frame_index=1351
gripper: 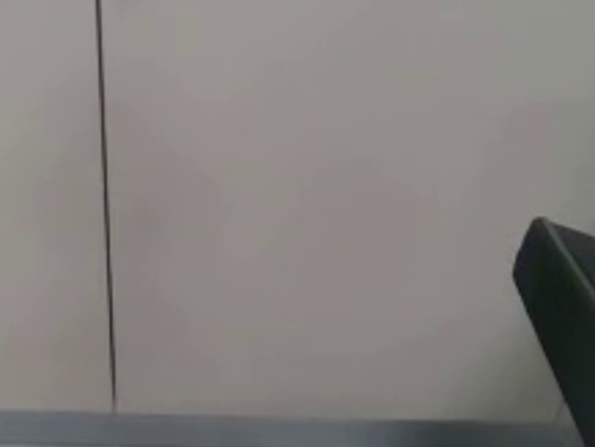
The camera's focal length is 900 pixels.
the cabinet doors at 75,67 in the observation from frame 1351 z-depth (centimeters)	61
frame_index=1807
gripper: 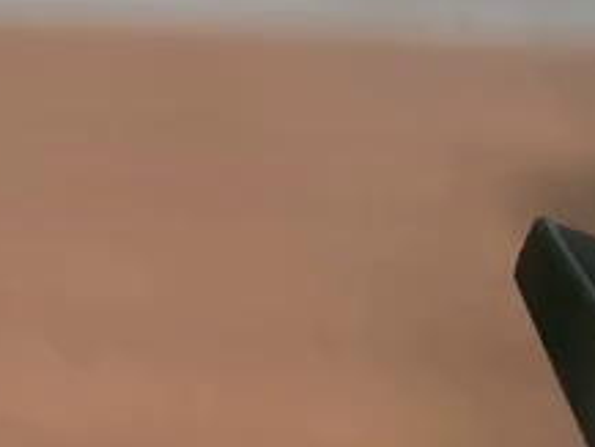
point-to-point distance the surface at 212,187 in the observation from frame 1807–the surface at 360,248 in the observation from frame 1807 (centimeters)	12
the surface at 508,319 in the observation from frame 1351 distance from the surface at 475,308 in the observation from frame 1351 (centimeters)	3
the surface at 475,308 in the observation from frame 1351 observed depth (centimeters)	80
